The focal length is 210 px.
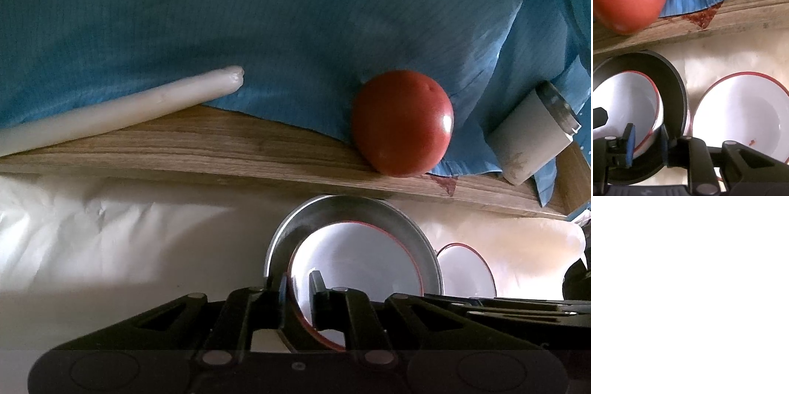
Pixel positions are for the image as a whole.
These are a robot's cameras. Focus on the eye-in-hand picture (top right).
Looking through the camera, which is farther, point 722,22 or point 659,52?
point 659,52

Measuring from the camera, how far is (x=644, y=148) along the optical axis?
14.4cm

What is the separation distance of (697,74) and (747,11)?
0.291 ft

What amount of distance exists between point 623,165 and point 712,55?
0.15 metres

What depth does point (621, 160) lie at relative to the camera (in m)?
0.10

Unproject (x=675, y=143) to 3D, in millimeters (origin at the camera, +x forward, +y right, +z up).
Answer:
(104, -7, -23)

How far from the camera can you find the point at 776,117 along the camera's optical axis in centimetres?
16.2

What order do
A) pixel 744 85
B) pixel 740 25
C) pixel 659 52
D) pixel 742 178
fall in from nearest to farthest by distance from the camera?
pixel 742 178 < pixel 740 25 < pixel 744 85 < pixel 659 52

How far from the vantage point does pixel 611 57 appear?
7.58 inches

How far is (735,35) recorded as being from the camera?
202mm

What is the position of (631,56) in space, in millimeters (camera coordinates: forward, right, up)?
(187, -56, 39)

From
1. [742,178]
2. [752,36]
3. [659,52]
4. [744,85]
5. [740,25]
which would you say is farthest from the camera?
[659,52]

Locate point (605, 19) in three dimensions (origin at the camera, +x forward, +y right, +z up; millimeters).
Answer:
(144, -66, 62)

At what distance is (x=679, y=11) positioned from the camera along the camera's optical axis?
16.4 cm

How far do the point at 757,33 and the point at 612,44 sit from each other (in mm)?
142

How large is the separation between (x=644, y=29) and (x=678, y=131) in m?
0.09

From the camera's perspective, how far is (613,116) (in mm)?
170

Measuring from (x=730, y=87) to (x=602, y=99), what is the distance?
0.366ft

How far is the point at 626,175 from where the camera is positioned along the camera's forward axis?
14.7 centimetres

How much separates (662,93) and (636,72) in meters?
0.03

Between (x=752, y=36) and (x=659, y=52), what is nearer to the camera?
(x=752, y=36)

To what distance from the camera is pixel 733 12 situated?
0.15 meters

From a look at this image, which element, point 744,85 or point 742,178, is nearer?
point 742,178
